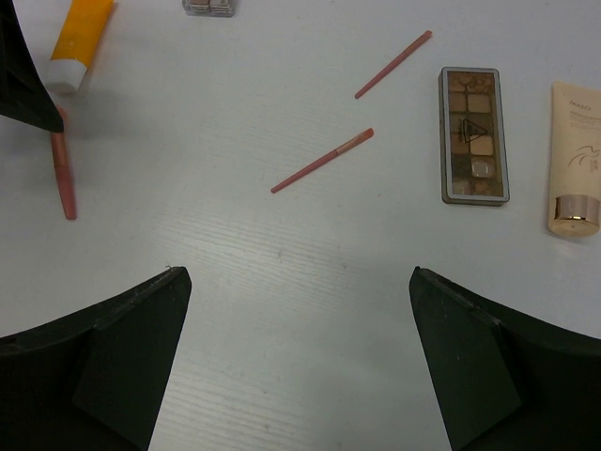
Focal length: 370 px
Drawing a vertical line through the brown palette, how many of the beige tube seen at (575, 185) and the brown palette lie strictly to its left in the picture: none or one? none
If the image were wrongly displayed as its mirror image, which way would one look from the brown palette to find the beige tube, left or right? left
